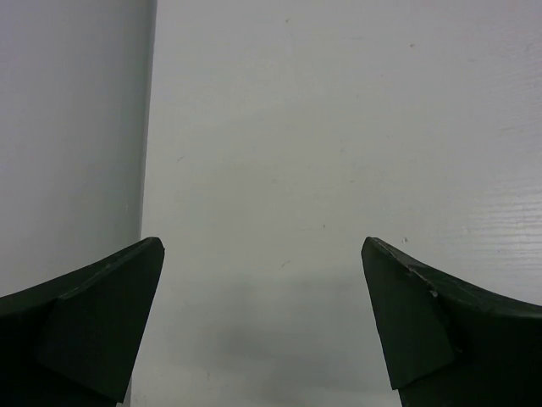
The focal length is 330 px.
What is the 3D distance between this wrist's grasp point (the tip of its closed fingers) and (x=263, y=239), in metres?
0.124

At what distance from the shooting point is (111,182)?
17.29 inches

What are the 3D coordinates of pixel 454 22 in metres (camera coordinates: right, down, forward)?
(0.128, -0.131, 0.230)

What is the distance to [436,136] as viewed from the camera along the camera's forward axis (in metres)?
0.224

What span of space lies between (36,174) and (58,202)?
0.037 m

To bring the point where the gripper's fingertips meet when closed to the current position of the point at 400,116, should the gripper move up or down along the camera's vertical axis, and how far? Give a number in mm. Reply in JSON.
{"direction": "up", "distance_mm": 82}

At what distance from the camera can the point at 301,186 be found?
26.5cm

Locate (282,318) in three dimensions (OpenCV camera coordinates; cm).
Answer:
(0.7, 8.5, 25.6)

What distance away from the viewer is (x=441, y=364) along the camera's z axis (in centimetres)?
7.9

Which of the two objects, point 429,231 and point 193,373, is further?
point 193,373

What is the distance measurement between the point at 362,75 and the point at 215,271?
0.202m

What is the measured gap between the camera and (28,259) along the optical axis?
0.346 meters

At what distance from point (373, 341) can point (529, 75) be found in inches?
7.77

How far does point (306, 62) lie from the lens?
281 millimetres

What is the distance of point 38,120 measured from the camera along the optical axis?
368 mm

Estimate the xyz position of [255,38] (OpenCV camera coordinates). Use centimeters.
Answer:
(-1.7, -16.0, 31.0)

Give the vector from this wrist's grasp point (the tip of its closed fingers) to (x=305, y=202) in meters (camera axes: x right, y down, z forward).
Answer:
(0.031, -0.021, 0.112)

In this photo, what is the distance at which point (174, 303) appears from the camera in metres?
0.307

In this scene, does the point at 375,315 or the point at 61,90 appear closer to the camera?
the point at 375,315

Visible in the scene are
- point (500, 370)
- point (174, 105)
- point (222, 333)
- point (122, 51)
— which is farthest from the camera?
point (122, 51)

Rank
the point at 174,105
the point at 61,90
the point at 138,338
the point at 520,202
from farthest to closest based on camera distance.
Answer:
the point at 61,90, the point at 174,105, the point at 520,202, the point at 138,338

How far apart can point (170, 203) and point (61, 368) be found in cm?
25.6

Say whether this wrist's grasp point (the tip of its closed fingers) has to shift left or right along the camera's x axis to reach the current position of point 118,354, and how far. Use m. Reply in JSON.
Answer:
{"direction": "left", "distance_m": 0.045}

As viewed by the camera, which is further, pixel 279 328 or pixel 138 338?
pixel 279 328

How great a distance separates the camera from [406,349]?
0.100 m

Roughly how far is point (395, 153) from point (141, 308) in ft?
0.630

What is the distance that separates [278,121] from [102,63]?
311mm
